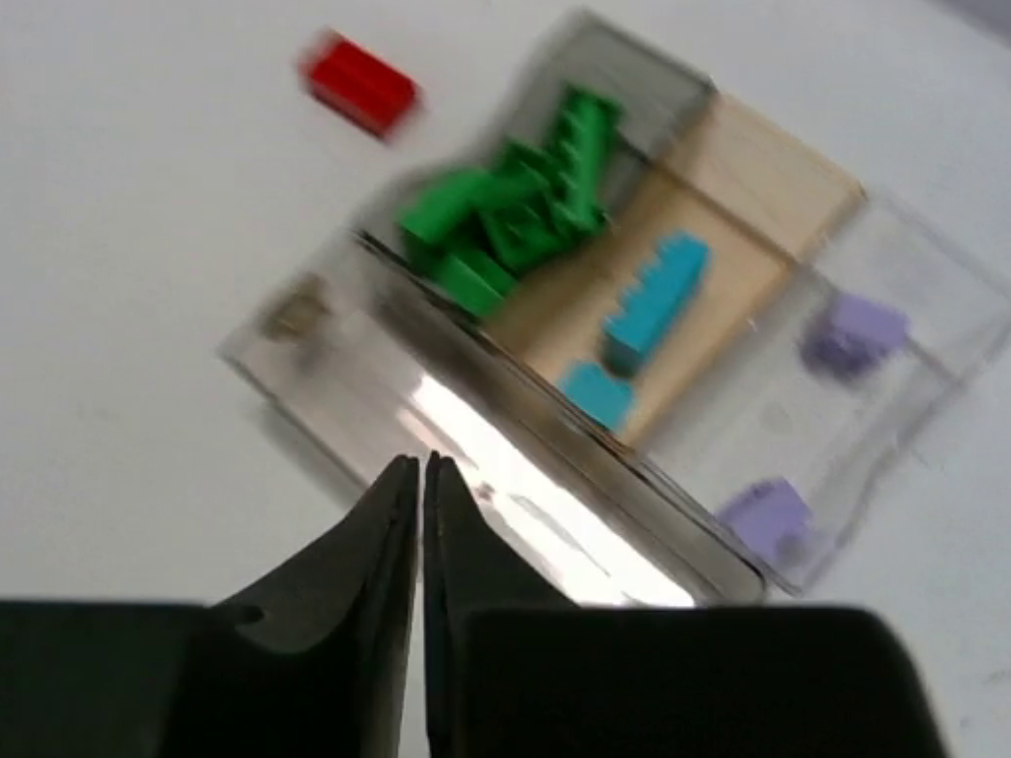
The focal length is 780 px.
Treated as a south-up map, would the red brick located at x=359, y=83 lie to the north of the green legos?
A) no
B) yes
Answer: A) no
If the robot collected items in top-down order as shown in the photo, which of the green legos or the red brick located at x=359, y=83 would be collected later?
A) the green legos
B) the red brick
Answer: A) the green legos
